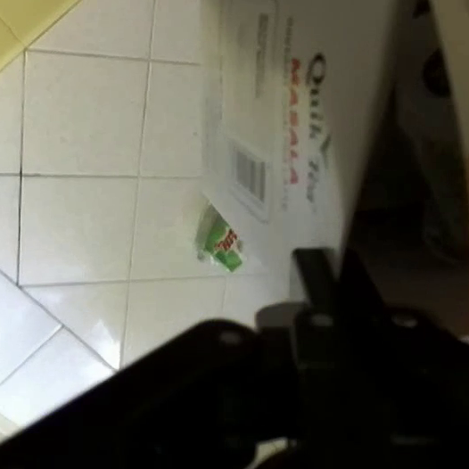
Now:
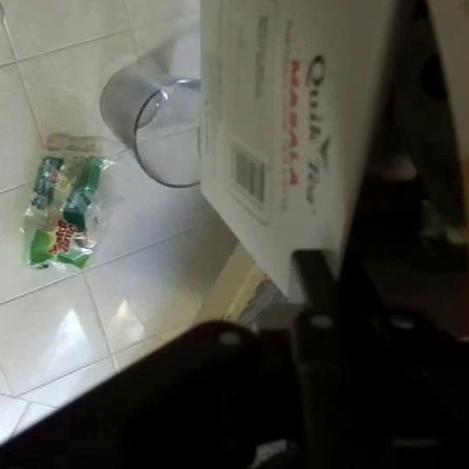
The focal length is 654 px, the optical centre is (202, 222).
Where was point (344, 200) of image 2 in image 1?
moved
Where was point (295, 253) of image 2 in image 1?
on the gripper
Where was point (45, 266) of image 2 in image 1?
[202, 257]
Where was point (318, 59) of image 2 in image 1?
moved
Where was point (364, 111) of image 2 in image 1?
moved
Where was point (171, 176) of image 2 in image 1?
hidden
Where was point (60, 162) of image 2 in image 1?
hidden
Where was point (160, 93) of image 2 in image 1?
hidden
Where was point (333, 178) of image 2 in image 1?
moved
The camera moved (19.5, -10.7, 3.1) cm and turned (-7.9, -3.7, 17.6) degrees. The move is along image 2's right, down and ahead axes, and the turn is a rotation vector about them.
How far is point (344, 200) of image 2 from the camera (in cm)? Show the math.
Same point in image 1: it moved, so can't triangulate
Estimated depth ≈ 15.4 cm
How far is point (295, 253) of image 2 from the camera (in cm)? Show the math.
Same point in image 1: it moves with the camera, so can't triangulate
Estimated depth ≈ 16.4 cm
